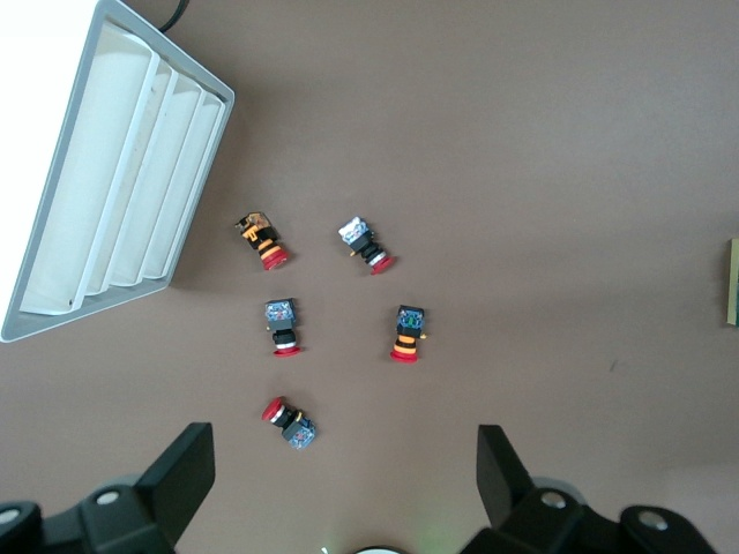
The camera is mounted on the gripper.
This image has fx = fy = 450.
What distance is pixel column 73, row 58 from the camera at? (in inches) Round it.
13
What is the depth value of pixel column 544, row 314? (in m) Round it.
0.63
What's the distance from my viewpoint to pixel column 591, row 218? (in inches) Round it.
24
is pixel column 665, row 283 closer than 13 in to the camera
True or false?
false
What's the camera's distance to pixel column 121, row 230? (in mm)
472
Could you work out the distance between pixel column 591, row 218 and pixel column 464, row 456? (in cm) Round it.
39
